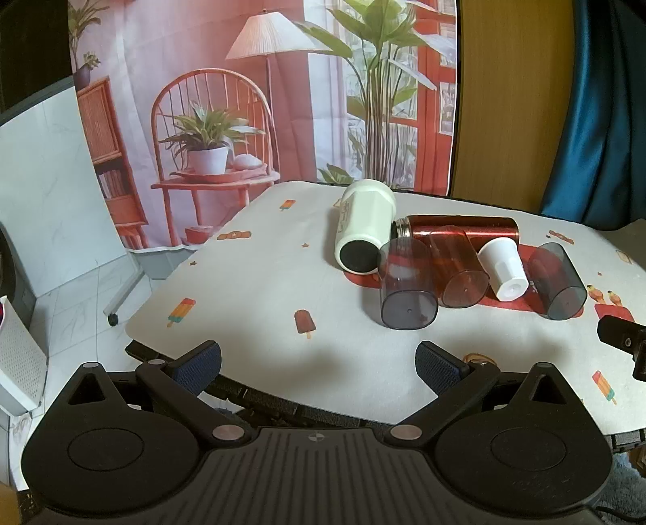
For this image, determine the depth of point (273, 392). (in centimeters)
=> 27.6 centimeters
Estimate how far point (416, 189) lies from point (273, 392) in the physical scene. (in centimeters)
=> 71.9 centimeters
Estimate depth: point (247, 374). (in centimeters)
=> 29.3 centimeters
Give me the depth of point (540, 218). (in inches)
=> 20.6 inches
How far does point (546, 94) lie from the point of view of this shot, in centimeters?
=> 42.7 centimeters
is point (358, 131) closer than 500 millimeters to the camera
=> No
